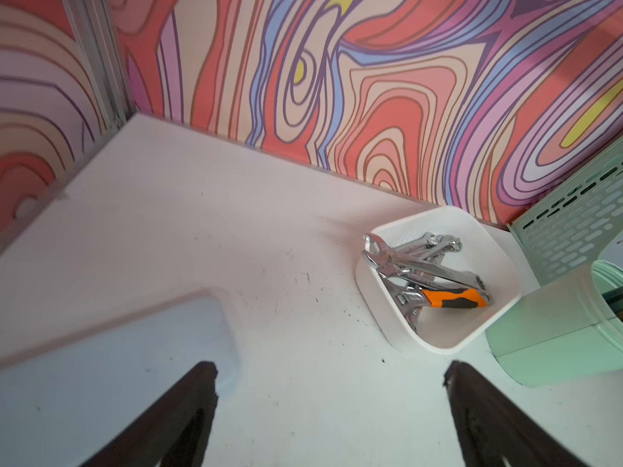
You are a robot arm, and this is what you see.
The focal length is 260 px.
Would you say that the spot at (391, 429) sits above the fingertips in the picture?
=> No
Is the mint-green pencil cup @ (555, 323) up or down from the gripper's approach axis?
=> Down
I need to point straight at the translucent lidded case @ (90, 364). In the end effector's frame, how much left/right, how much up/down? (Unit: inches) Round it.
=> 8 inches to the left, then 4 inches down
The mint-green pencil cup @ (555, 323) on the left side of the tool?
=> No
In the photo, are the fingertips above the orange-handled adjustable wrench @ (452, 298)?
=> No
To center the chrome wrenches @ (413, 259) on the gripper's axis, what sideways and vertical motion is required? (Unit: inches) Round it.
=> 5 inches to the right, then 5 inches down
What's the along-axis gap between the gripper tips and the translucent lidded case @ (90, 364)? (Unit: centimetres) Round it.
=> Around 8 centimetres
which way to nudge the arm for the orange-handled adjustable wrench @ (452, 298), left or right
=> Right
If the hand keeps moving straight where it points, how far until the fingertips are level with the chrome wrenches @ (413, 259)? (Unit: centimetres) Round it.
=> Around 27 centimetres
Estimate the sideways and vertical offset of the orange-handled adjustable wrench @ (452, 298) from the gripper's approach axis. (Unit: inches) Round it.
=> 7 inches to the right, then 6 inches down
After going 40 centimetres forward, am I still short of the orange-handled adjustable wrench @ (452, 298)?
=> No
